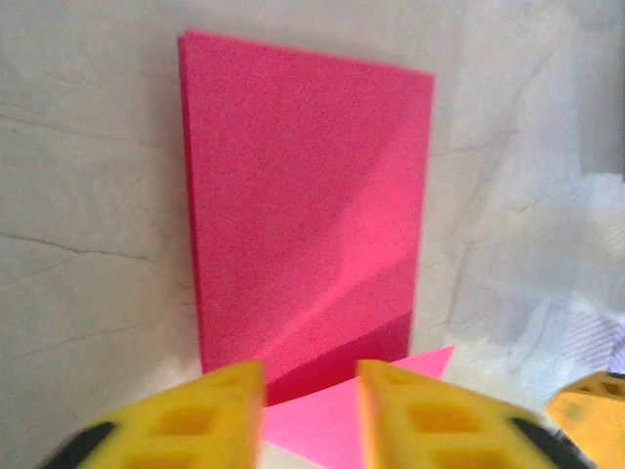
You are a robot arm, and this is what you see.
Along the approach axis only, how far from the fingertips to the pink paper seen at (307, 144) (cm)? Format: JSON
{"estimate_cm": 4.0}

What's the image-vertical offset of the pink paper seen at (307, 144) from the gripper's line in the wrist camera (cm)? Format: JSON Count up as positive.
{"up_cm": 4.8}

